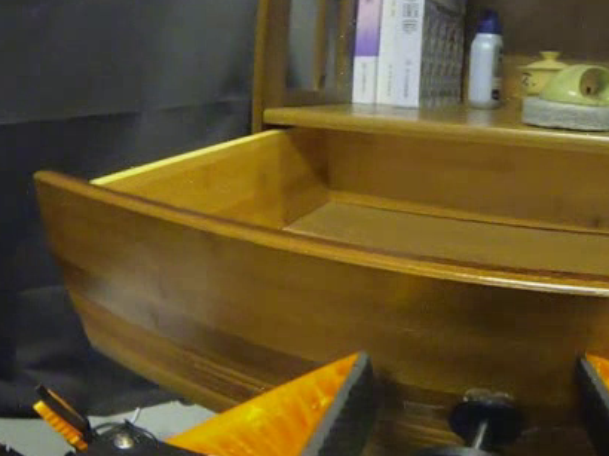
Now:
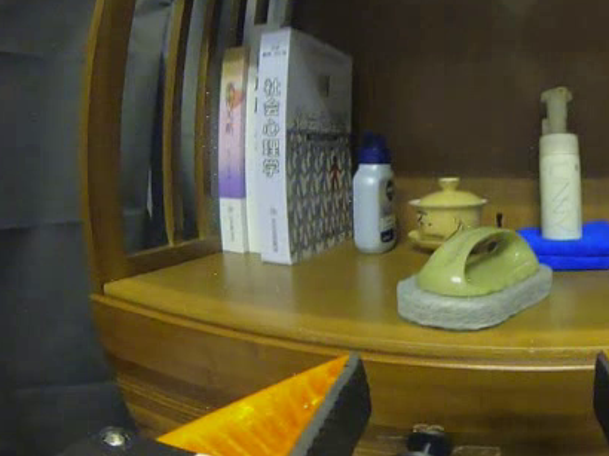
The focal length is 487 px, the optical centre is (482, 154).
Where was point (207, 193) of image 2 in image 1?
[343, 54]
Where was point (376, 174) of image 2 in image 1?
[491, 41]
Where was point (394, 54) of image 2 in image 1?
out of view
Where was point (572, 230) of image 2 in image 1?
out of view
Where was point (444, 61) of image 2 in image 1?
out of view
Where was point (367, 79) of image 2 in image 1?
out of view
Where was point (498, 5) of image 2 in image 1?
out of view
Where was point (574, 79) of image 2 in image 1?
out of view
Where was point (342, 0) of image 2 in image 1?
out of view
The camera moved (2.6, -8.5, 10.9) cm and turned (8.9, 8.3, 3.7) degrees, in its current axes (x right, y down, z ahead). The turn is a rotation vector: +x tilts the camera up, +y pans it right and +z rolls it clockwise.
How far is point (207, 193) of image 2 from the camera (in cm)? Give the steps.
In image 1: (343, 54)
Lens distortion: too large to triangulate
Estimated depth ≈ 42.5 cm
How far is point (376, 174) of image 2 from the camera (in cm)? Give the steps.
In image 1: (491, 41)
Lens distortion: too large to triangulate
Estimated depth ≈ 48.1 cm
